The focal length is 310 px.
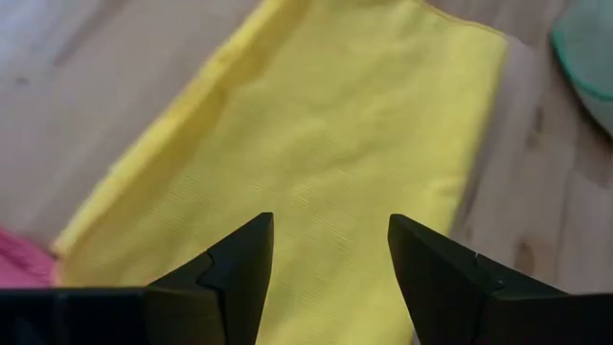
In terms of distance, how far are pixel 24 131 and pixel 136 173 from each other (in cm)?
6.2

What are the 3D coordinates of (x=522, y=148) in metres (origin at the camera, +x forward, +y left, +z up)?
(0.253, -0.176, 0.023)

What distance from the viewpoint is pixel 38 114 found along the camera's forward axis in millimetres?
168

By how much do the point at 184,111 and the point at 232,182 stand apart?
0.051 metres

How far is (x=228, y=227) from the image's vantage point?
0.178 metres

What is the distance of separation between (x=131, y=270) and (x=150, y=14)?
16.0 cm

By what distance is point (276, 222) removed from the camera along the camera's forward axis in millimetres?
186

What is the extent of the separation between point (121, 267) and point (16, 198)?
6.2cm

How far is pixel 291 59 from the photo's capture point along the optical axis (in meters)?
0.219

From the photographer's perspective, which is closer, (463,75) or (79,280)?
(79,280)

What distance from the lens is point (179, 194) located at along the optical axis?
0.578ft

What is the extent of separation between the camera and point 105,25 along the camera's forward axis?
191 mm

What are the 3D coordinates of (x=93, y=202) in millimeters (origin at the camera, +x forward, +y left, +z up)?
(164, 115, -15)

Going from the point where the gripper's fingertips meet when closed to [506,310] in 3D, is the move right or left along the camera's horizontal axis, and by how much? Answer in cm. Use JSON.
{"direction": "right", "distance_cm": 2.4}

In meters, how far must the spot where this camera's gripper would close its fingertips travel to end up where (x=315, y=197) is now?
0.087

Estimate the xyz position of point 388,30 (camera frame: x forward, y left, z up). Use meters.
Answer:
(0.250, -0.064, 0.118)

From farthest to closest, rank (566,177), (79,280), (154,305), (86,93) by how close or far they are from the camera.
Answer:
(566,177) > (86,93) > (79,280) > (154,305)

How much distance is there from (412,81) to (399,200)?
0.097 metres

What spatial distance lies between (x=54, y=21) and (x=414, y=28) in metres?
0.254

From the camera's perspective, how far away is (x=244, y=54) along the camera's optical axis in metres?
0.207

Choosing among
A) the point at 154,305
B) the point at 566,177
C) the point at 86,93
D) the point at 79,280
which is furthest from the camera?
the point at 566,177

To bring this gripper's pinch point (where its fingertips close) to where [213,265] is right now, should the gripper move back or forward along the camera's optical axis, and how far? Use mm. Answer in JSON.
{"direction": "back", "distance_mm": 43}

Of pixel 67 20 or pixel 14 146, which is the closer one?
pixel 14 146

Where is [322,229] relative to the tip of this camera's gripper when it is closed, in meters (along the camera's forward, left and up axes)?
(0.082, 0.002, -0.014)

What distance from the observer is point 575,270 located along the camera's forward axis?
234mm

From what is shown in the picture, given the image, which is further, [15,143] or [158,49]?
[158,49]

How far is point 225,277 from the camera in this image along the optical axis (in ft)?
0.205
